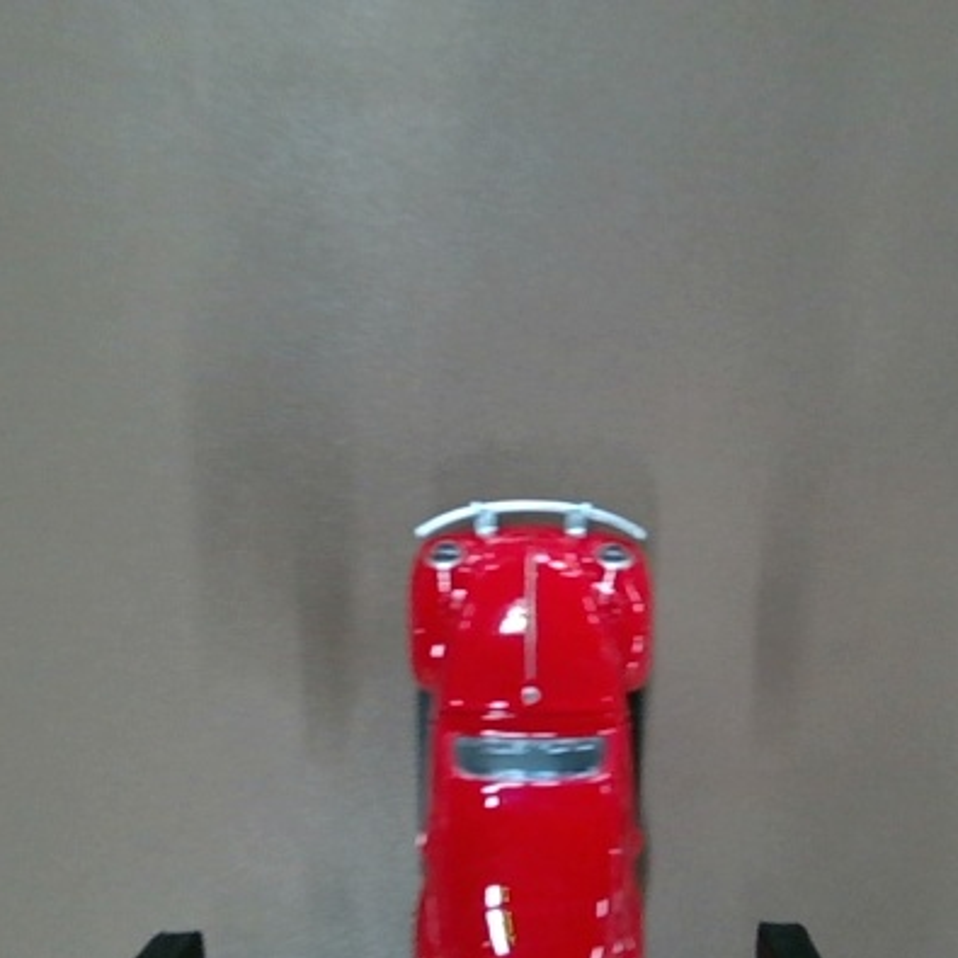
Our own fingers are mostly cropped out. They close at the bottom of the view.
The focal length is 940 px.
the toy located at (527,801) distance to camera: 6.5 in
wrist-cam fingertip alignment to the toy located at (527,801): right 0.3 in, then up 1.0 in
